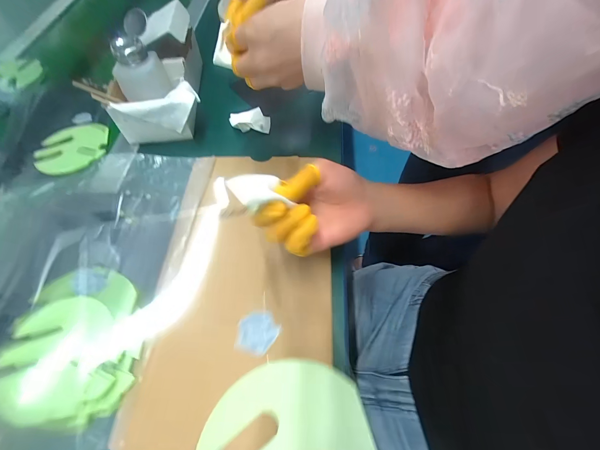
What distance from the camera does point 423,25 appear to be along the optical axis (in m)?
0.201

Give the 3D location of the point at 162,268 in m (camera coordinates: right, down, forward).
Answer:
(-0.151, 0.048, 0.315)

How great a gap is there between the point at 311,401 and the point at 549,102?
21.7 cm

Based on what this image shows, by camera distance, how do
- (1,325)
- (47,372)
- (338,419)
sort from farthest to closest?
(1,325)
(47,372)
(338,419)

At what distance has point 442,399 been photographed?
29.9cm

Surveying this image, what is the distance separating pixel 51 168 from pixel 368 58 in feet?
1.495

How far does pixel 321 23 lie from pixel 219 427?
27.1 cm

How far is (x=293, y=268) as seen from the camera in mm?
304

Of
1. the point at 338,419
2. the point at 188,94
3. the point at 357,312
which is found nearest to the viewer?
the point at 338,419

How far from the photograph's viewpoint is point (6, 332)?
0.905 ft

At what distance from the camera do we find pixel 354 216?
0.903 ft

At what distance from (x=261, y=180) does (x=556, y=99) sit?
0.637 feet

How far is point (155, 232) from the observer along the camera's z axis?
338mm

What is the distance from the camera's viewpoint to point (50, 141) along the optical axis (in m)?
0.437

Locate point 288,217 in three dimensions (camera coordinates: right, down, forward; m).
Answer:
(-0.010, -0.006, 0.239)

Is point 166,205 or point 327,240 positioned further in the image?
point 166,205

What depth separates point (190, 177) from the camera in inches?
15.28

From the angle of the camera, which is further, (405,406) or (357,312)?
(357,312)

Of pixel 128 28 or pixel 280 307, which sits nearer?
pixel 280 307

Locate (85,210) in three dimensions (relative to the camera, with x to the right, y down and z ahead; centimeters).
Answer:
(-25.9, -1.8, 34.7)

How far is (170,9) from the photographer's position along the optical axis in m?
0.393

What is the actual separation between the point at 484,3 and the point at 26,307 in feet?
1.528

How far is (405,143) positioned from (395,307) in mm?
274
